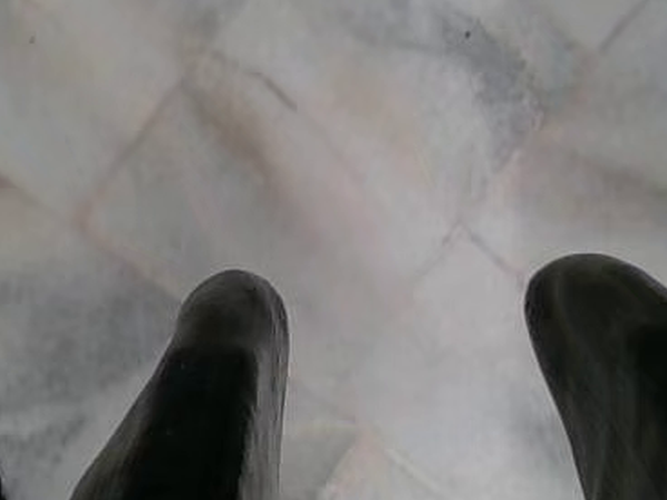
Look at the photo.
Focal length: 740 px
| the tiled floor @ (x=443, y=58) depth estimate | 66.2 centimetres |
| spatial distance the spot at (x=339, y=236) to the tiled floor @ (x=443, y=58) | 18.5 centimetres |
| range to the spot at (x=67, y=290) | 64.6 centimetres |
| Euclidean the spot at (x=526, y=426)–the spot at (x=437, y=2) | 38.4 centimetres |
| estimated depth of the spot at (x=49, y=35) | 67.1 centimetres |
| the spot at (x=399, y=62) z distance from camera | 66.2 centimetres |
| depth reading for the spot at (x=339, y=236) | 64.8 centimetres |
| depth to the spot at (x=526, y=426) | 63.1 centimetres |
